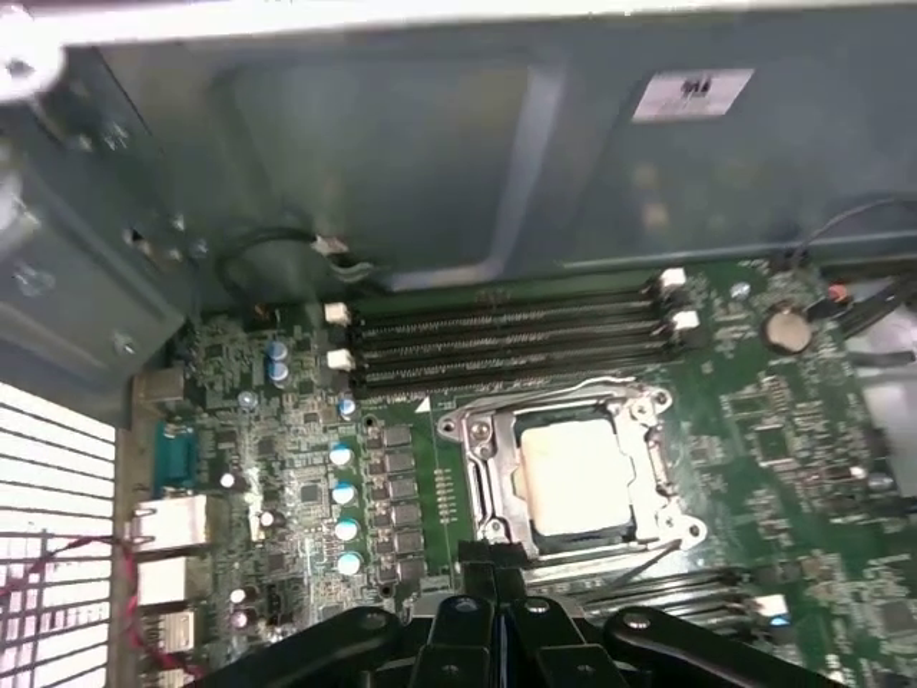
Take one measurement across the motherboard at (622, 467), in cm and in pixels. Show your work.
True span ≈ 30.9 cm
Opposite edges: (155, 454), (893, 476)
Span in pixels = √((893 - 155)² + (476 - 454)²) = 738 px
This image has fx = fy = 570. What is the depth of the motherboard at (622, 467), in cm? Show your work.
Distance from the camera = focal length · true span / span in pixels = 570 · 30.9 / 738 = 23.9 cm
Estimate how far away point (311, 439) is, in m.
0.237
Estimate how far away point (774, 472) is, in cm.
24.4
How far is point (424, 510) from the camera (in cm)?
23.0
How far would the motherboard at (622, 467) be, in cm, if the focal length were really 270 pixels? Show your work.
Distance from the camera = focal length · true span / span in pixels = 270 · 30.9 / 738 = 11.3 cm
